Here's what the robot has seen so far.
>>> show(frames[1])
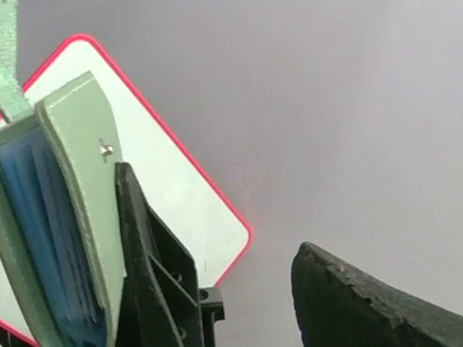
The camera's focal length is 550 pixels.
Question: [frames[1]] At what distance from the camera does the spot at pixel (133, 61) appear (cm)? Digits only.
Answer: 81.9

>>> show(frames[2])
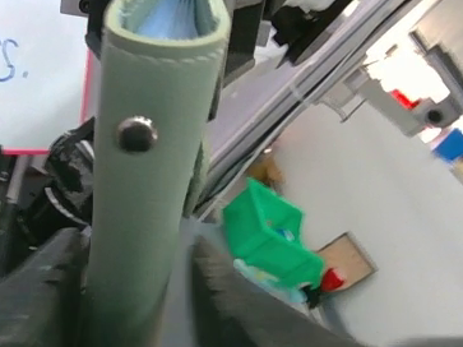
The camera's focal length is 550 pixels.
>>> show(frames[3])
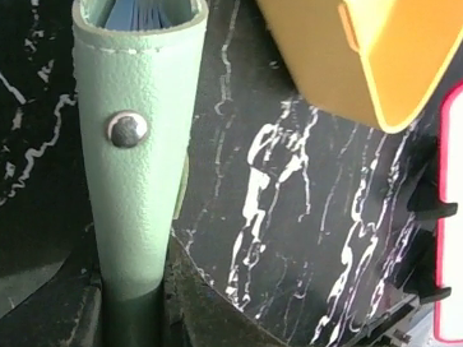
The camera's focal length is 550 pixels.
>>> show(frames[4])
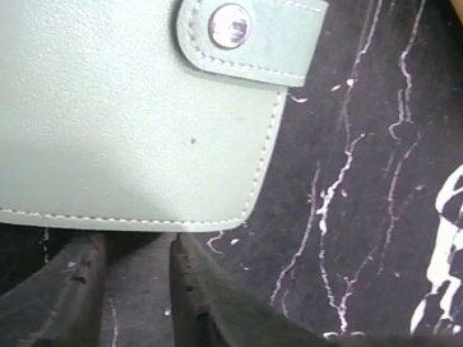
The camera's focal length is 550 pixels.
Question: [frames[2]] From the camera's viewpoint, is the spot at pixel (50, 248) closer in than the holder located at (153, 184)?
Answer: No

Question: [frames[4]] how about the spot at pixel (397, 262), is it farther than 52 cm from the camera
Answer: No

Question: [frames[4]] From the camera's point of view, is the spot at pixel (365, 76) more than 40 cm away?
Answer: No

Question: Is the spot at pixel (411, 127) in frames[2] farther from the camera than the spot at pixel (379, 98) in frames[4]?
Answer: Yes

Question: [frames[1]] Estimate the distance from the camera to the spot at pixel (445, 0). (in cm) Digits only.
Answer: 71.6

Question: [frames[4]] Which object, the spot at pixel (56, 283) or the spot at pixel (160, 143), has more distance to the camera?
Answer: spot at pixel (160, 143)

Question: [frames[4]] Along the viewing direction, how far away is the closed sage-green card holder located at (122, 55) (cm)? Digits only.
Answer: 11.7

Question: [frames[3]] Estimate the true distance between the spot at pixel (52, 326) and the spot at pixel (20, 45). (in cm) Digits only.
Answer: 8.6

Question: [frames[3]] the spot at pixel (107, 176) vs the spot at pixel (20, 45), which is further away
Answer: spot at pixel (20, 45)

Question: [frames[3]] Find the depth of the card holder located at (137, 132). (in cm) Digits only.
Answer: 8.7

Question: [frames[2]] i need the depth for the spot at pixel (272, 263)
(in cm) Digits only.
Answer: 90.5

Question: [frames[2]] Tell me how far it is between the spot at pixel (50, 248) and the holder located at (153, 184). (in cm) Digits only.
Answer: 4.3

